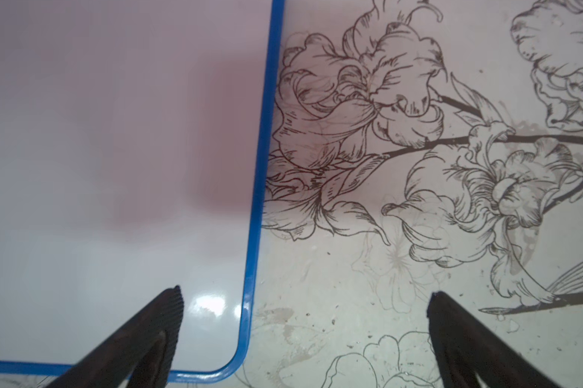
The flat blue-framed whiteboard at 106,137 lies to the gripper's left.
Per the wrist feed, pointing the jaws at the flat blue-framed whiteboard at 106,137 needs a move up.
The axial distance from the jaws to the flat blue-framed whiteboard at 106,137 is 5 cm.
